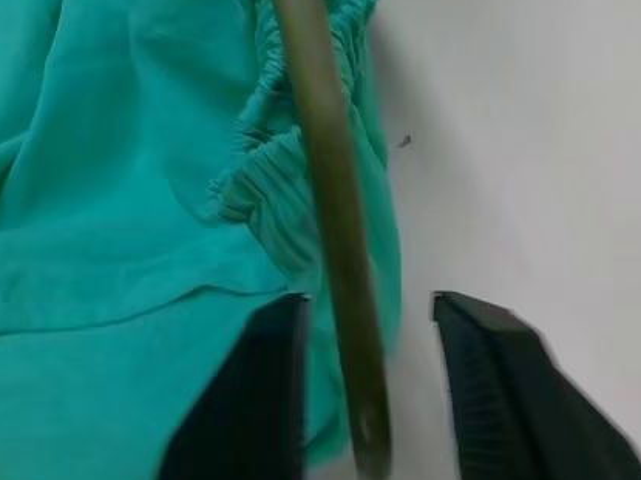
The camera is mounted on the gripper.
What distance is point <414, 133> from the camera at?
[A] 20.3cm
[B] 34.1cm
[A]
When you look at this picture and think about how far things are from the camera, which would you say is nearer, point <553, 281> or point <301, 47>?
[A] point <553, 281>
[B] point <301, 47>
[B]
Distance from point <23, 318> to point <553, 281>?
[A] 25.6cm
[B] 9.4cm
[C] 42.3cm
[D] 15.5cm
[D]
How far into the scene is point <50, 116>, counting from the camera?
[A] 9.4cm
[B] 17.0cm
[B]
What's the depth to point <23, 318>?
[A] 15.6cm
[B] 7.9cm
[A]
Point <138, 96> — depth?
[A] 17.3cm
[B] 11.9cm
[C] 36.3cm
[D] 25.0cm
[A]
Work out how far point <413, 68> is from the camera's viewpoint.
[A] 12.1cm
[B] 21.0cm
[B]
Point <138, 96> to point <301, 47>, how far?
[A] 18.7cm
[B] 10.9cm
[B]
